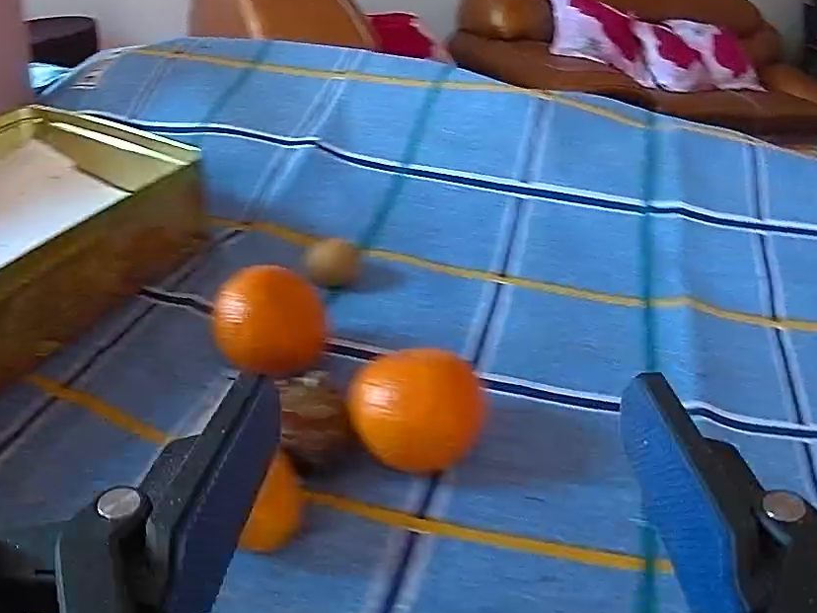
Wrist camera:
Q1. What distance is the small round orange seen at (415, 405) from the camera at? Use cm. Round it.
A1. 19 cm

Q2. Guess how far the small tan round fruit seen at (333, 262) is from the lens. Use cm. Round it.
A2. 29 cm

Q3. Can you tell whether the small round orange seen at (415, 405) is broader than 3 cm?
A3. yes

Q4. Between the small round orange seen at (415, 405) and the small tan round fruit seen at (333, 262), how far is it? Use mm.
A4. 120 mm

